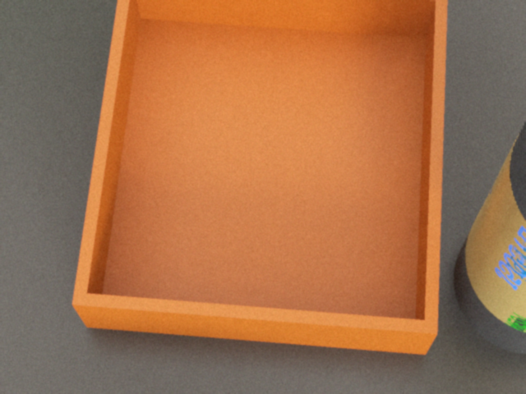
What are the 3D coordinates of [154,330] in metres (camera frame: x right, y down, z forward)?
(-0.056, 0.069, 0.571)

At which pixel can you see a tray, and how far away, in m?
(269, 173), 0.604 m

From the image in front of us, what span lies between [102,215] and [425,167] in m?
0.17

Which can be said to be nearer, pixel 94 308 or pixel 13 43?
pixel 94 308

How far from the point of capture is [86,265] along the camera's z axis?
54.3 cm

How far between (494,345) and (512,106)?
0.14 metres

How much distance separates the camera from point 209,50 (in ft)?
2.07

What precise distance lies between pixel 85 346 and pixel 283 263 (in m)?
0.11

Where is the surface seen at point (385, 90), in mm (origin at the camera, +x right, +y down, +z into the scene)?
(68, -59, 621)

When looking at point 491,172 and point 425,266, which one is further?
point 491,172

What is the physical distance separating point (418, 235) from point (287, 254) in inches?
2.77

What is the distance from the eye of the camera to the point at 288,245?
0.59 meters

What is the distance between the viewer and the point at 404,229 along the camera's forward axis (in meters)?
0.59

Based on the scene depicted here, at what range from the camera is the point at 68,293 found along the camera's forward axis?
0.58m

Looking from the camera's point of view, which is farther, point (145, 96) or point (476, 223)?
point (145, 96)

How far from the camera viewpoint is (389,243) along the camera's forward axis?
58.9 cm

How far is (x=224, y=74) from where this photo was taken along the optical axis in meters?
0.62

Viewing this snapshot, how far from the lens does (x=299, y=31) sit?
0.63m
